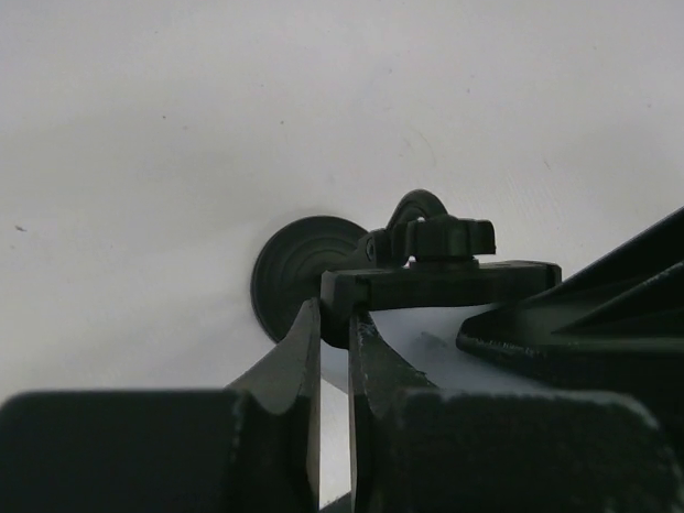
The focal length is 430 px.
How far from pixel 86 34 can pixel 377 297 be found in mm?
328

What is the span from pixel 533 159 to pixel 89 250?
377 millimetres

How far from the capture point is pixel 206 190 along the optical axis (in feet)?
1.071

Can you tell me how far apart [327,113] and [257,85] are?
6.1cm

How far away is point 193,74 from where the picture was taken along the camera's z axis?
33.9 cm

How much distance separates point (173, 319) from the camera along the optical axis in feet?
1.004

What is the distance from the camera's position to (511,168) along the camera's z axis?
0.392 metres

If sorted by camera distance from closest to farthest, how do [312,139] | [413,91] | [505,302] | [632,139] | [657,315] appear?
[657,315]
[505,302]
[312,139]
[413,91]
[632,139]

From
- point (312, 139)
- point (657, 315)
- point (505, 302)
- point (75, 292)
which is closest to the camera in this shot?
point (657, 315)

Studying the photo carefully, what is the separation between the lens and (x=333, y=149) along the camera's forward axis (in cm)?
35.6

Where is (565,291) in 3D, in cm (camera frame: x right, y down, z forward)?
(7.1, 1.1, 13.6)

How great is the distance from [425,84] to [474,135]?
6.3cm

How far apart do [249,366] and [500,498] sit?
11.85 inches

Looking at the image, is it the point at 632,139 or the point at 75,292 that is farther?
the point at 632,139

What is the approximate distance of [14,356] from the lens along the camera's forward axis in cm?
28.0

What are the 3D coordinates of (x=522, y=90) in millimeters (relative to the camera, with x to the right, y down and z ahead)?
(171, -157, 409)

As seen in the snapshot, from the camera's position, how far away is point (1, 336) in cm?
28.0

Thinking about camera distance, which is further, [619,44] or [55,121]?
[619,44]

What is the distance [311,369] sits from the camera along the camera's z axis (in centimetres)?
9.1

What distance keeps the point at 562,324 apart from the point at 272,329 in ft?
0.729

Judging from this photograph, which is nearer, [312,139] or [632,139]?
[312,139]

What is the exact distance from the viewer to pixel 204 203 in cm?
32.5

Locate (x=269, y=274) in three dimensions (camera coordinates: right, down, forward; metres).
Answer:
(-0.054, 0.013, 0.321)
